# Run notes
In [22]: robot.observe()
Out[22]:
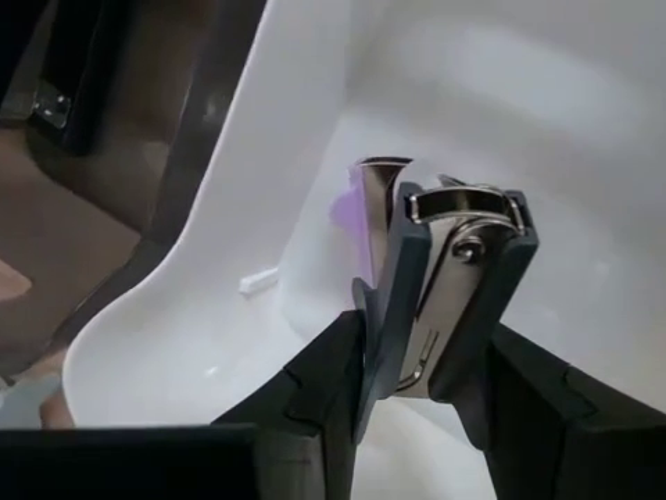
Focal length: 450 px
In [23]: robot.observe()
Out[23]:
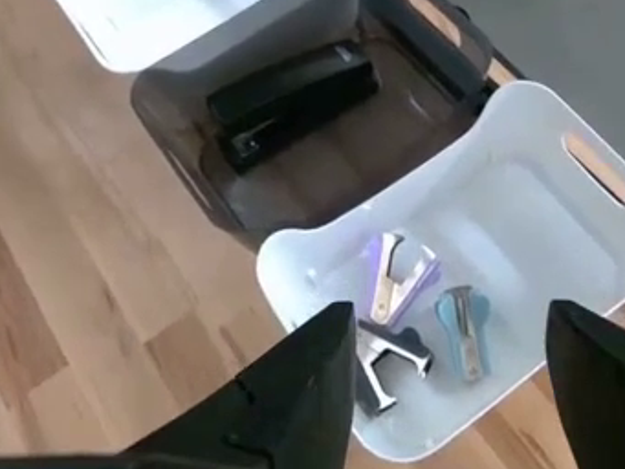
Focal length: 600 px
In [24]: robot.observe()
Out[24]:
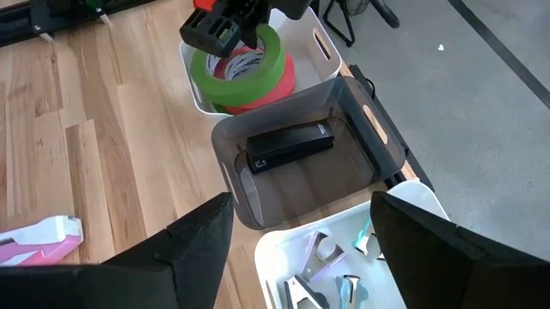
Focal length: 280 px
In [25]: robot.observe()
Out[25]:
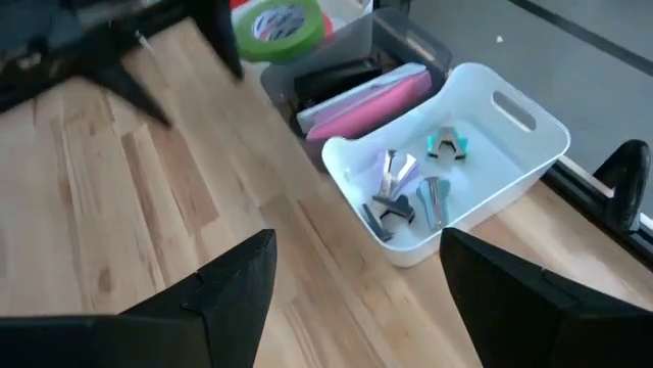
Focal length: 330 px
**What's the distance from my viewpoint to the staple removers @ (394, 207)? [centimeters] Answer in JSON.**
{"answer_cm": 34.6}

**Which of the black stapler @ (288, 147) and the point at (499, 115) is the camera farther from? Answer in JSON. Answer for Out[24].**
{"answer": "point at (499, 115)"}

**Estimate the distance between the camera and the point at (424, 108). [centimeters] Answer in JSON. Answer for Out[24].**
{"answer_cm": 141.9}

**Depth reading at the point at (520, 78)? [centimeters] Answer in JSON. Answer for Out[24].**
{"answer_cm": 147.2}

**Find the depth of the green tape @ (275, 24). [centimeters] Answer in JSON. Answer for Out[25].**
{"answer_cm": 45.4}

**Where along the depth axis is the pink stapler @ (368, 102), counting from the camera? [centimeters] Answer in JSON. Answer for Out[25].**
{"answer_cm": 37.9}

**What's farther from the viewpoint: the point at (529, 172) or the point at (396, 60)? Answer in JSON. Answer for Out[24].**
{"answer": "point at (396, 60)"}

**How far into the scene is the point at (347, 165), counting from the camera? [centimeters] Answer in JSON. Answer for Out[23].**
{"answer_cm": 42.2}

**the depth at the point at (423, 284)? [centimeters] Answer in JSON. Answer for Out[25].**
{"answer_cm": 32.6}

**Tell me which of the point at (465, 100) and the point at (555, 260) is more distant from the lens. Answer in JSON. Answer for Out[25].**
{"answer": "point at (465, 100)"}

